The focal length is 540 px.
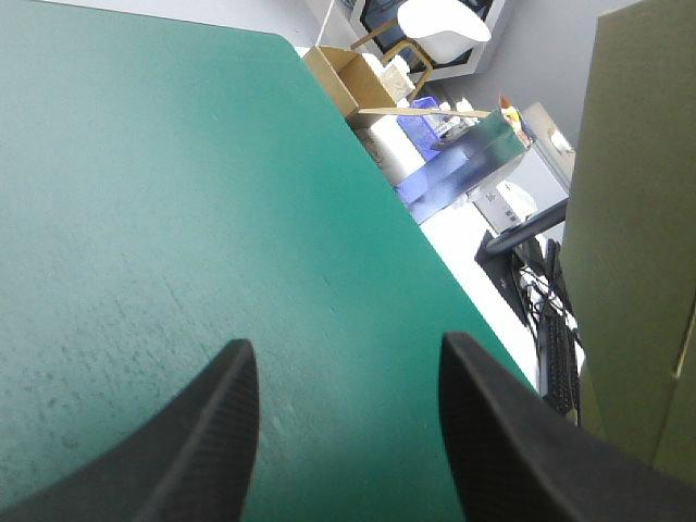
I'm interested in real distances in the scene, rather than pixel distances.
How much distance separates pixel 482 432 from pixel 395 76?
81.5cm

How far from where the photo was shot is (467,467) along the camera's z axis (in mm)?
99

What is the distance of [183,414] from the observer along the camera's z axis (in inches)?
3.33

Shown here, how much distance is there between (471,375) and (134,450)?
56 millimetres

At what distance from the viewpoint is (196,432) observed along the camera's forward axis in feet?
0.261

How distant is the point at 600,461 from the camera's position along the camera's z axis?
70mm

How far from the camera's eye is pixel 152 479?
6.7 centimetres

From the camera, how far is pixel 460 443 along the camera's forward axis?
0.336 feet

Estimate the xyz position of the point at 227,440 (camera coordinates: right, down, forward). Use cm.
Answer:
(-2.0, 3.6, 9.3)

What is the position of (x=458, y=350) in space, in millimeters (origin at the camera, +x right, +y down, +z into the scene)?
(22, 23, 105)

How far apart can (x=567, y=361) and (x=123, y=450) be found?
0.793 metres

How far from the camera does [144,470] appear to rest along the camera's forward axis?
7.0cm

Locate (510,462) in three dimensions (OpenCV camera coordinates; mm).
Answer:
(23, 32, 76)

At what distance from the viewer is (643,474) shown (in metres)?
0.068

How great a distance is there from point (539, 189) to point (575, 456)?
108.6 centimetres

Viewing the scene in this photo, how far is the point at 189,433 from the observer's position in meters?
0.079
